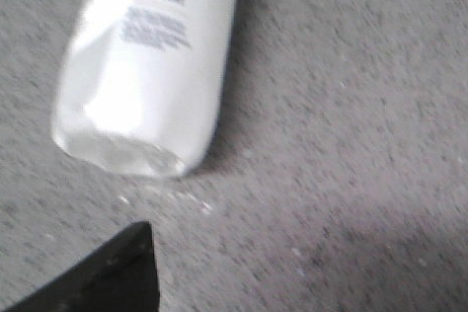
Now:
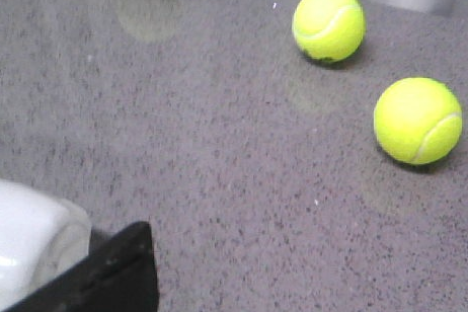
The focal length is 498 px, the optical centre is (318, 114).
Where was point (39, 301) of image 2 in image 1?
on the gripper
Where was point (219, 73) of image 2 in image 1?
out of view
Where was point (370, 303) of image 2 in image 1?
[365, 69]
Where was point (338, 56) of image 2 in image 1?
out of view
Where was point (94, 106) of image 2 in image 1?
out of view
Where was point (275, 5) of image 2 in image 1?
out of view
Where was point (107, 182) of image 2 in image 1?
out of view
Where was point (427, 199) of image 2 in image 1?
out of view
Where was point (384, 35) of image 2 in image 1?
out of view
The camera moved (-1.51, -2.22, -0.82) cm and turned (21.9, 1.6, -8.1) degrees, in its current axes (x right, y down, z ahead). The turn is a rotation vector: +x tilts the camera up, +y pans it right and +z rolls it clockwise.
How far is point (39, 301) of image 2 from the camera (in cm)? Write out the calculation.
Same point in image 1: it moves with the camera, so can't triangulate
Depth by eye ≈ 8.1 cm
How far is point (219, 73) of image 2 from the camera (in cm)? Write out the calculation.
Same point in image 1: out of view, so can't triangulate
Depth by eye ≈ 44.6 cm
